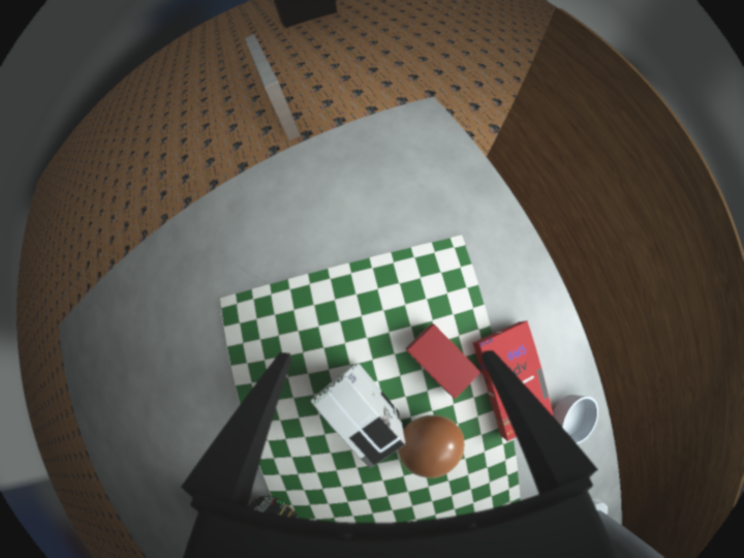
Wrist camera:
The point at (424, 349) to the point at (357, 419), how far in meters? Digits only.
0.10
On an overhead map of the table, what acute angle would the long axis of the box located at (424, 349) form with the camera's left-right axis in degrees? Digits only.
47
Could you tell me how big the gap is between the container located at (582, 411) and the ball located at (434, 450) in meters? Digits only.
0.13
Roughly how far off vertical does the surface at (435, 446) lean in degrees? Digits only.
67
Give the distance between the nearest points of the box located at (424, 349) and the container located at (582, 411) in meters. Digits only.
0.13
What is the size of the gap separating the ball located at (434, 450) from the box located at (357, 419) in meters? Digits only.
0.01
